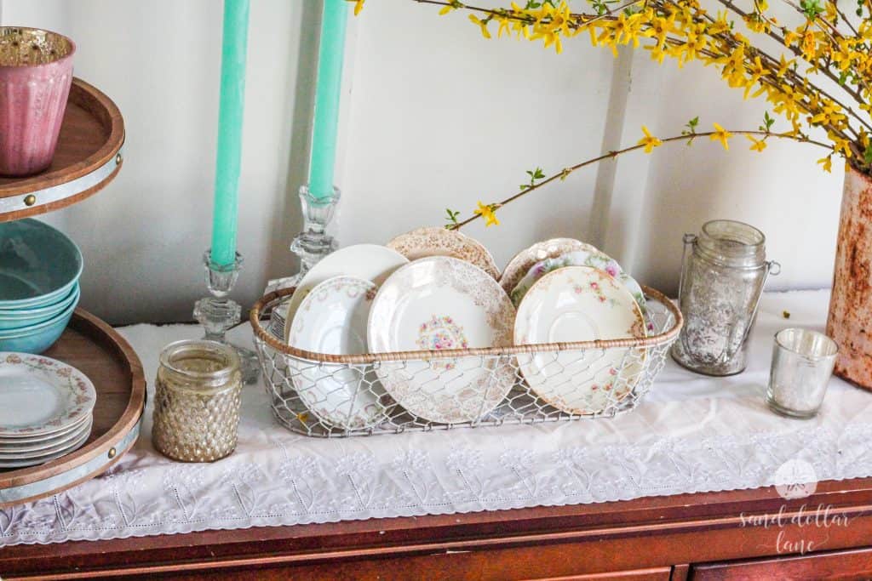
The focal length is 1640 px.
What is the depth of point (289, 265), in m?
1.741
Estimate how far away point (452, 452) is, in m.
1.502
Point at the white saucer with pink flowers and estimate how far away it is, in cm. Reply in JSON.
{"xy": [579, 322], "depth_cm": 159.5}
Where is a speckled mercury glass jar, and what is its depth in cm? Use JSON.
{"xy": [720, 296], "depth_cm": 167.7}
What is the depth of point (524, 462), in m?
1.507
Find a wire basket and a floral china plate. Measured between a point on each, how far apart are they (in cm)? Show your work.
Wire basket: pixel (456, 380), depth: about 155.0 cm
Floral china plate: pixel (442, 326), depth: about 155.3 cm
Difference in the image plane: about 5.3 cm
Depth difference = 155.3 - 155.0 = 0.3 cm
Straight-line distance = sqrt(difference in the image plane^2 + depth difference^2) = sqrt(5.3^2 + 0.3^2) = 5.3 cm
